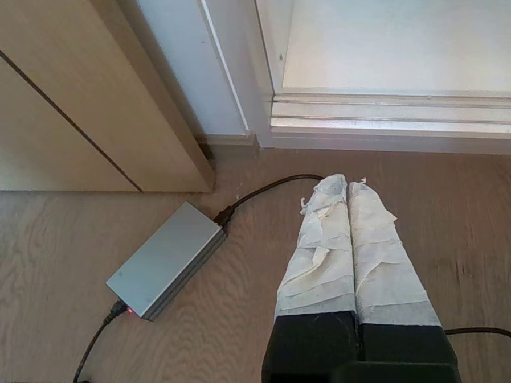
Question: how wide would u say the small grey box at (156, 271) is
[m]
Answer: Around 0.110 m

